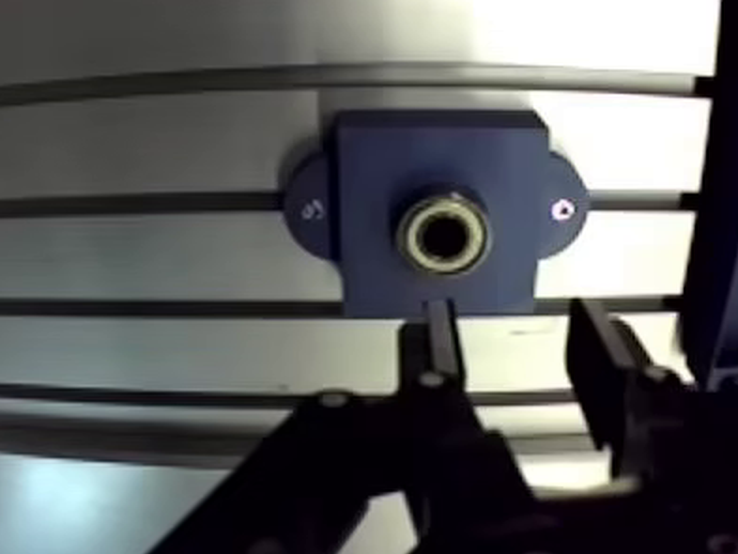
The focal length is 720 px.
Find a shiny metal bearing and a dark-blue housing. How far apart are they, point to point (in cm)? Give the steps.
Shiny metal bearing: pixel (442, 231), depth ~ 26.0 cm
Dark-blue housing: pixel (385, 160), depth ~ 25.1 cm
Difference across the image ~ 3.2 cm
Depth difference = 26.0 - 25.1 = 0.9 cm
Total distance = sqrt(difference across the image**2 + depth difference**2) = sqrt(3.2**2 + 0.9**2) = 3.3 cm
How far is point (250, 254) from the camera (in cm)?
29.4
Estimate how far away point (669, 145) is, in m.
0.275
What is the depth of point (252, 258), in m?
0.295
